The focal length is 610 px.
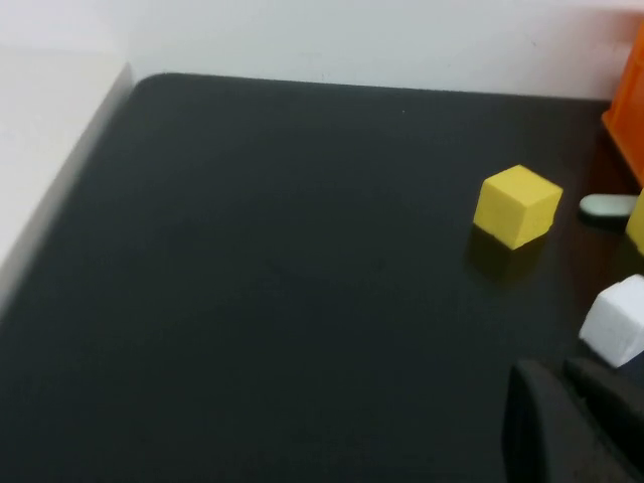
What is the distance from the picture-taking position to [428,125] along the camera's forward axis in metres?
0.503

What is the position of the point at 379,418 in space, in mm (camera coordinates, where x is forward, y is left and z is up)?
(286, -29, -79)

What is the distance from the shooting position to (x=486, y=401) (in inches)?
11.60

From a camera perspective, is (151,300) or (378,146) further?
(378,146)

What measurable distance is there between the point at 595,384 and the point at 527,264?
286mm

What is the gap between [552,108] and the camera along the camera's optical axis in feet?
1.751

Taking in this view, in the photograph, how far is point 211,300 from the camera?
0.342 m

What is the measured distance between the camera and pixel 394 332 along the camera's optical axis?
327mm

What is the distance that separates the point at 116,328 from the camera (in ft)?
1.067

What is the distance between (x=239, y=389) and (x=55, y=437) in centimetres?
8.4

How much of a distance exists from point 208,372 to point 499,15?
39.4 centimetres

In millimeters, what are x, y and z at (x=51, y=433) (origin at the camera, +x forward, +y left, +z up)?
(277, 120, -83)

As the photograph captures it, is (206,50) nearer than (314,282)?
No

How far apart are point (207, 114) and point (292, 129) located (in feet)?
0.245

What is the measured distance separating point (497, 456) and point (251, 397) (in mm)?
116

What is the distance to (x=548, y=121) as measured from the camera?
0.514m

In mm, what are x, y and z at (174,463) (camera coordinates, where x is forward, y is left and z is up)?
(267, 63, -93)

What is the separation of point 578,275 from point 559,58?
0.838 ft

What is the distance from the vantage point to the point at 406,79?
1.822 feet

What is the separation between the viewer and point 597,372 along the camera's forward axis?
103mm
